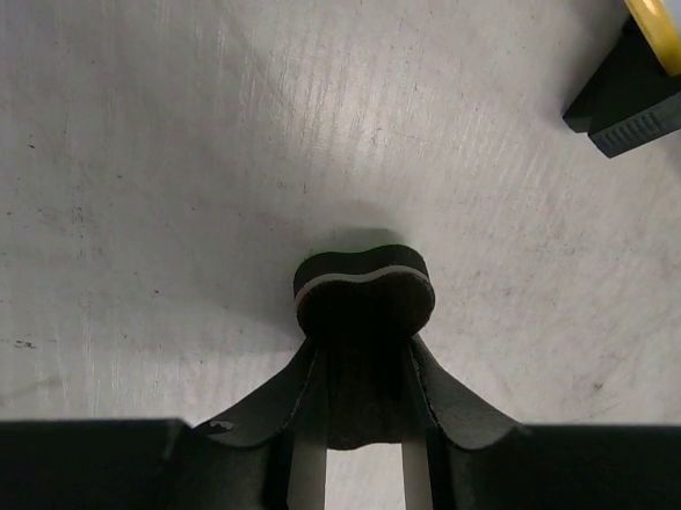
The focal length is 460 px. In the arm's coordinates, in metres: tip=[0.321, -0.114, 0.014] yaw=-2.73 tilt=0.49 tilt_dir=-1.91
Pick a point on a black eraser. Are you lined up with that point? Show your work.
Black eraser: pixel (363, 290)
Going straight down, the gripper lands at: (366, 337)
Offset right in the image ~ -0.005 m
Offset up in the image ~ 0.027 m
Image right, in the arm's axes = (cos(yaw), sin(yaw)) = (cos(-2.73), sin(-2.73)) = (-0.916, -0.400)
Image up, in the arm's axes = (-sin(yaw), cos(yaw)) = (0.400, -0.916)
Move = offset right * image right + offset up * image up = -0.005 * (-0.916, -0.400) + 0.027 * (0.400, -0.916) = (0.015, -0.023) m
Goal = tip + move = (0.321, -0.114) + (0.015, -0.023) = (0.336, -0.137) m
Distance to move = sqrt(0.015**2 + (-0.023)**2) = 0.027 m
Lined up (within 0.02 m)? 0.027 >= 0.02, so no
